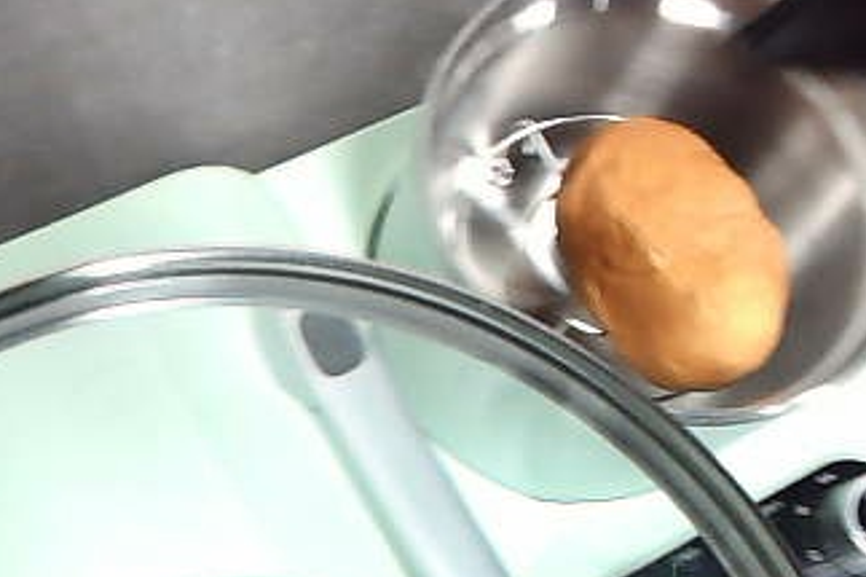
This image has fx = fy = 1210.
**Question:** Length of the straight line joining the lid at (146, 479) and the oblong tan-brown potato at (668, 248)?
**Answer:** 174 millimetres.

**Question:** What's your best estimate of how long the oblong tan-brown potato is?
**Answer:** 88 millimetres.

